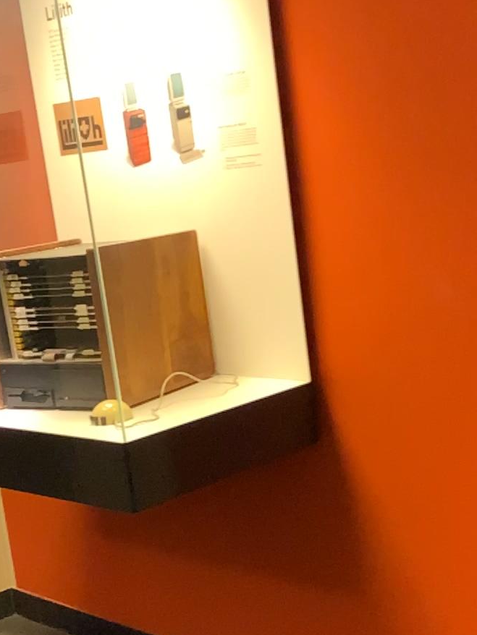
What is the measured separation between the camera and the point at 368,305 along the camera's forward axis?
8.51ft

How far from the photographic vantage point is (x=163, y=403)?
2579 mm

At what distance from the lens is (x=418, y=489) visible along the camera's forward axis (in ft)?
8.43

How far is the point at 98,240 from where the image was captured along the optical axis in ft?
9.22

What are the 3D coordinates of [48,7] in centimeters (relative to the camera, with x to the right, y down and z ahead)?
(-50, -82, 315)

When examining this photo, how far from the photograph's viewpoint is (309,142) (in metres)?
2.63

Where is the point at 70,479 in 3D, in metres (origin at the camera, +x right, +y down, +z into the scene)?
(-0.36, 0.35, 2.47)

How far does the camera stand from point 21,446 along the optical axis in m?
2.56

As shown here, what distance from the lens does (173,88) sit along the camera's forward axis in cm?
288

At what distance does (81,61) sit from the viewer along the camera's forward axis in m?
3.09

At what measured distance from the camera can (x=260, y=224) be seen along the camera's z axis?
2723 mm

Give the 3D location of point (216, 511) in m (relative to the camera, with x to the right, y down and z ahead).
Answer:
(-0.06, 0.52, 3.06)
